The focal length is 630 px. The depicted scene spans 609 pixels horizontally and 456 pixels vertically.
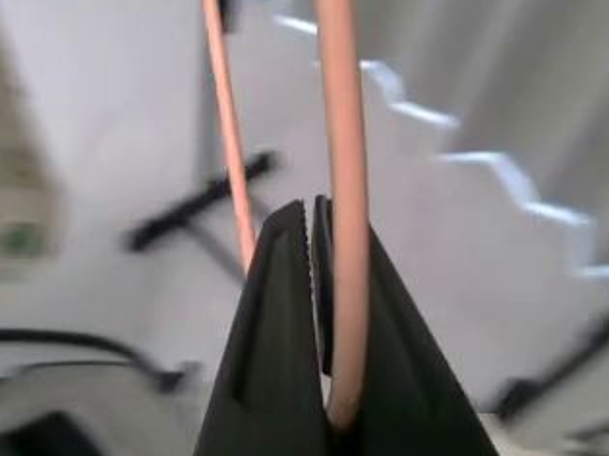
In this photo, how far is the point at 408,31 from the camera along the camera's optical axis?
1.52m

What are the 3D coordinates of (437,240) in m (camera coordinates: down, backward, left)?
(0.027, -1.393, -0.284)

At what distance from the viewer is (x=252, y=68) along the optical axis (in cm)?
161.6

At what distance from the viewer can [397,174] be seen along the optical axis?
1482 mm

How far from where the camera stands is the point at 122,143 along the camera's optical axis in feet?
4.64

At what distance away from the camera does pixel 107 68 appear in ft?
5.05

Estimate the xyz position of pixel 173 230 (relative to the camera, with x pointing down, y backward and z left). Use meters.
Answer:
(0.005, -1.293, 0.279)

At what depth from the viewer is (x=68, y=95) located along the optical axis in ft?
4.85

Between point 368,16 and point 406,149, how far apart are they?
1.122 feet

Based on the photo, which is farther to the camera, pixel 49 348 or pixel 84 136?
pixel 84 136

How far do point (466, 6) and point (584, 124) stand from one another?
348 millimetres

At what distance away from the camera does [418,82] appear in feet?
5.13

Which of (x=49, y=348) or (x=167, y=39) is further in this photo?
(x=167, y=39)

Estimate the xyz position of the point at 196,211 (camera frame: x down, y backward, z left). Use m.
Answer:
(-0.036, -1.320, 0.235)

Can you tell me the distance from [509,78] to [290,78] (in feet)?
1.76

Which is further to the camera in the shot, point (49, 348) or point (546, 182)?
point (546, 182)

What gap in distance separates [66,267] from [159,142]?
378 mm

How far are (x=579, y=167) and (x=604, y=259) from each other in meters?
0.21

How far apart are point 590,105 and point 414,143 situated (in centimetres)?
40.4

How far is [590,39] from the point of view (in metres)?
1.21

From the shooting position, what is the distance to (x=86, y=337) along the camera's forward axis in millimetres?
1145
